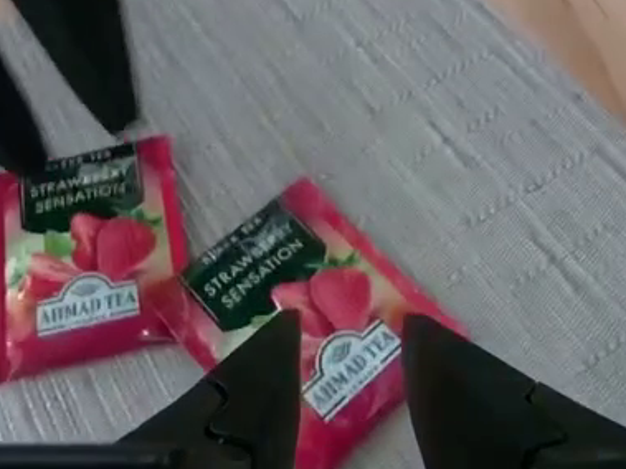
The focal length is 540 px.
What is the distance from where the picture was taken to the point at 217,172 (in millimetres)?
193

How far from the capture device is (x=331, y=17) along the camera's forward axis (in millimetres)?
222

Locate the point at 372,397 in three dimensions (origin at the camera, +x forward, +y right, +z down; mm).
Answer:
(152, 17, 47)

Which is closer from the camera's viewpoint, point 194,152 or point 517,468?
point 517,468

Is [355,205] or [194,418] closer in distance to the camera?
[194,418]

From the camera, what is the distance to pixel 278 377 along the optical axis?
7.4 centimetres

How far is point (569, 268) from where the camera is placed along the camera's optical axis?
16.8 cm

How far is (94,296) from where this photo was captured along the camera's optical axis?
0.169m

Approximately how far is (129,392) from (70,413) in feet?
0.061

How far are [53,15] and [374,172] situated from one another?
4.28 inches

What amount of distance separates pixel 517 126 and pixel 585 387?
0.093 metres

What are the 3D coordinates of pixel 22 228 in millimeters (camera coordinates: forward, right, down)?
(182, -99, -2)

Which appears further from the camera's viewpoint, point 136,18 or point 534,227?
point 136,18

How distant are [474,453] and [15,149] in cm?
13.7

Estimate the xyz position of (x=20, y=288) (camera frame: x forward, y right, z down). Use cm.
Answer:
(17.3, -9.5, 1.8)

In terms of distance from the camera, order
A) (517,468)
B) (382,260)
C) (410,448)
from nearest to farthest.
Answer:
(517,468) < (410,448) < (382,260)

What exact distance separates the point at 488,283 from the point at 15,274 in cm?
15.4

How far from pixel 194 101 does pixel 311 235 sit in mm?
76

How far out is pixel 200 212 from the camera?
186 mm

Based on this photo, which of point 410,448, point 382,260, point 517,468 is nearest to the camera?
point 517,468

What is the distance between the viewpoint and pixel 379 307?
16.4 cm

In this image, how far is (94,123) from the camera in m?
0.204

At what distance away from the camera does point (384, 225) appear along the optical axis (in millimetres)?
179
